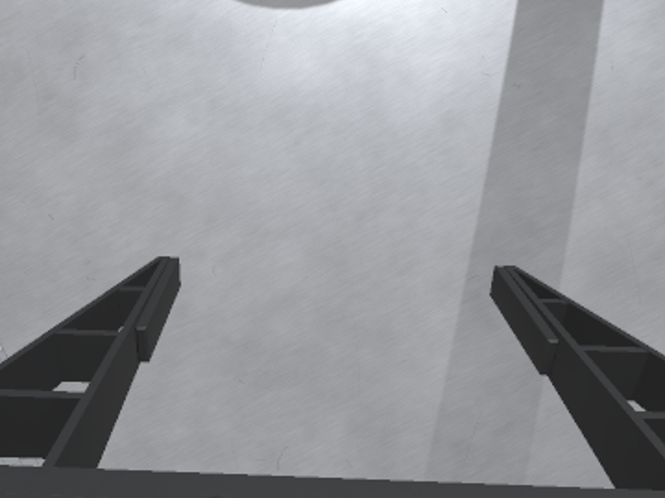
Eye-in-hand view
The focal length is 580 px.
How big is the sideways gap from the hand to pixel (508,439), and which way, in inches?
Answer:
Probably 5.8 inches right.
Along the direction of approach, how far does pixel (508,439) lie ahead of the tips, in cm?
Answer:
21.7 centimeters ahead.
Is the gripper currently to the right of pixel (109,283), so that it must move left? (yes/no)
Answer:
yes
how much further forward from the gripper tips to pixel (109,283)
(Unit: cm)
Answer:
Roughly 25.1 centimeters.
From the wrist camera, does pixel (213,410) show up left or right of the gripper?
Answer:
Left for pixel (213,410).
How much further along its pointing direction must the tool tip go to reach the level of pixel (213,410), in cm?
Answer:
22.0 centimeters ahead.
